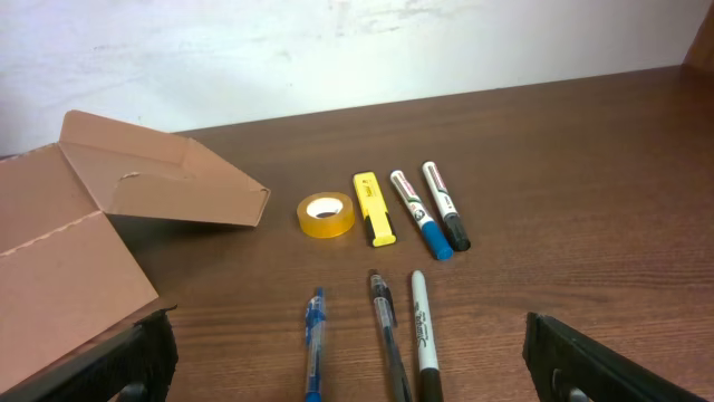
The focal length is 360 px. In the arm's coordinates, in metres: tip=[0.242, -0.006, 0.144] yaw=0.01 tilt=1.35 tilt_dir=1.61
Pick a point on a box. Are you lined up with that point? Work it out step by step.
Box: pixel (70, 292)
Where the gripper would land if lowered straight down: below the image
Gap right in the image ≈ -0.224 m
Gap up in the image ≈ 0.113 m
Image right, in the arm's axes = (cos(yaw), sin(yaw)) = (cos(0.01), sin(0.01)) = (1.000, 0.010)
Image up, in the arm's axes = (-sin(yaw), cos(yaw)) = (-0.010, 1.000)
Move = gap right · image right + gap up · image up = -0.224 · (1.000, 0.010) + 0.113 · (-0.010, 1.000) = (-0.225, 0.111) m
Target = tip + move = (0.242, -0.006) + (-0.225, 0.111) = (0.017, 0.105) m
Distance to move = √((-0.225)² + 0.111²) = 0.251 m
Lined up (within 0.02 m)? 0.251 ≥ 0.02, so no
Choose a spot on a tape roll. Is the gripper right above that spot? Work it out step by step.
Tape roll: pixel (326, 210)
Where the gripper would land if lowered straight down: below the image
Gap right in the image ≈ -0.049 m
Gap up in the image ≈ 0.239 m
Image right, in the arm's axes = (cos(yaw), sin(yaw)) = (cos(0.01), sin(0.01)) = (1.000, 0.010)
Image up, in the arm's axes = (-sin(yaw), cos(yaw)) = (-0.010, 1.000)
Move = gap right · image right + gap up · image up = -0.049 · (1.000, 0.010) + 0.239 · (-0.010, 1.000) = (-0.051, 0.239) m
Target = tip + move = (0.242, -0.006) + (-0.051, 0.239) = (0.191, 0.233) m
Distance to move = √((-0.051)² + 0.239²) = 0.244 m
Lined up (within 0.02 m)? 0.244 ≥ 0.02, so no
